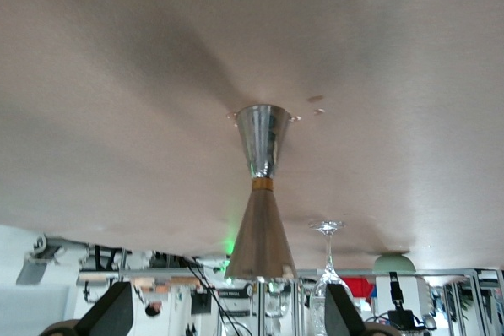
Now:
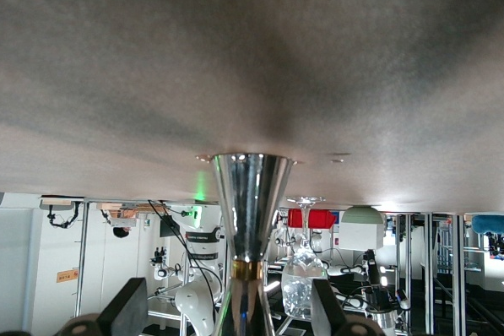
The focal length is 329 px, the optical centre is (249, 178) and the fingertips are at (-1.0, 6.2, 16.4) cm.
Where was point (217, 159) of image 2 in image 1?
[240, 115]
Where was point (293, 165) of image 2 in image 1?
[291, 122]
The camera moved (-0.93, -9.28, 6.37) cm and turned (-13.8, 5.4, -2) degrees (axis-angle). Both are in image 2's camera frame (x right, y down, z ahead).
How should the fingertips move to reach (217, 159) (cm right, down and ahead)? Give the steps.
Match in image 1: (240, 115)
Lens distortion: small
Corrected for the turn = (240, 115) rotated by (13.8, -5.4, 2) degrees = (211, 25)
Shift in y = 25 - 159 = -134 px
Pixels from centre = 25 - 178 = -153 px
Depth = (focal length × move down - pixels from centre × move ahead) / shift = (329 × (-9.28) - (-153) × 6.37) / (-134) = (-3053.12 - (-974.61)) / (-134) = -2078.51 / (-134) = 15.5 cm
Right of the camera = (x - centre x) × depth / focal length = (217 - 249) × 15.5 / 329 = -1.5 cm
Down from the camera = (y - centre y) × depth / focal length = (159 - 178) × 15.5 / 329 = -0.9 cm
From the fingertips = (right, down, depth) - fingertips = (-1.5, -0.9, 15.5) - (-1.0, 6.2, 16.4) = (-0.5, -7.1, -0.9) cm
Is that point where the fingertips would close? no
